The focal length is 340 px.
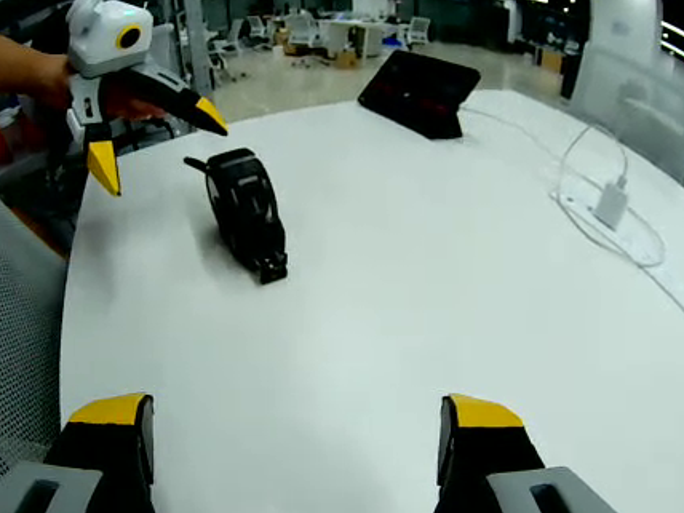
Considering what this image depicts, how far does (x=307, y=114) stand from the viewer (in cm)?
56.5

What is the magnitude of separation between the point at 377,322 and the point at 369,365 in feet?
0.12

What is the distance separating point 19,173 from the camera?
2.253 ft

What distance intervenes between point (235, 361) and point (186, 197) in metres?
0.23

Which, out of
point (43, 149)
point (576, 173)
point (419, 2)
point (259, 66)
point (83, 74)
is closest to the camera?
point (83, 74)

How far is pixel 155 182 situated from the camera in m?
0.39

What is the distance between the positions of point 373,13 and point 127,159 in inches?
217.28

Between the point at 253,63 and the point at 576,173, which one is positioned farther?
the point at 253,63

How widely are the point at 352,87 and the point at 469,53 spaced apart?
2.65m

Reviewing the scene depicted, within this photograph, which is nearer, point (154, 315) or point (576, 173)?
point (154, 315)

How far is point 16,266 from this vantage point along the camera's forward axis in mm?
218

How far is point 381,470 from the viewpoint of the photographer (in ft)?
0.54

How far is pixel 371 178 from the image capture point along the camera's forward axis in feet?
1.30

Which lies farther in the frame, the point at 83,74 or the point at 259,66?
the point at 259,66

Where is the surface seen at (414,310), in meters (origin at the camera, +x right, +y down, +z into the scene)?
(0.056, 0.042, 0.254)

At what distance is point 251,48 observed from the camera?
434.4 centimetres

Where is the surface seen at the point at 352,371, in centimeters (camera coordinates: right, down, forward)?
(0.8, 7.6, 21.4)

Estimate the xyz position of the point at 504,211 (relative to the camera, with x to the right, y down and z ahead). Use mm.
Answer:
(188, -48, 356)

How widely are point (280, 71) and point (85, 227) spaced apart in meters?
3.93

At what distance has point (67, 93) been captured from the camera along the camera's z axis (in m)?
0.21

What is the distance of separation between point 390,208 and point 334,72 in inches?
148.82

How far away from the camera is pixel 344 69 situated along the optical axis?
12.004ft

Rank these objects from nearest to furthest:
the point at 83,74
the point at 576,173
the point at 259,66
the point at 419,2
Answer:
the point at 83,74 < the point at 576,173 < the point at 259,66 < the point at 419,2
